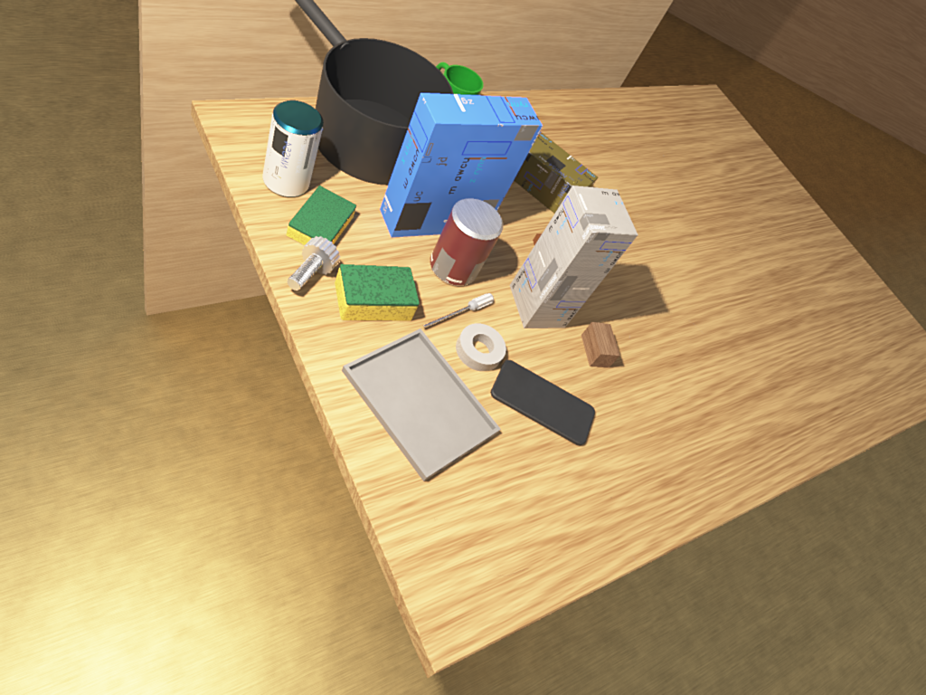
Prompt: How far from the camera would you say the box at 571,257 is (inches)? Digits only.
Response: 35.7

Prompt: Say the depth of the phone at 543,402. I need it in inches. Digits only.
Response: 37.6

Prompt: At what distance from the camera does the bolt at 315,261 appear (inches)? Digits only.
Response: 36.3

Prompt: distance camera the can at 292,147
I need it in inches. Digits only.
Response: 36.8

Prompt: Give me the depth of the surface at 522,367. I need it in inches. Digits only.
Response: 38.4

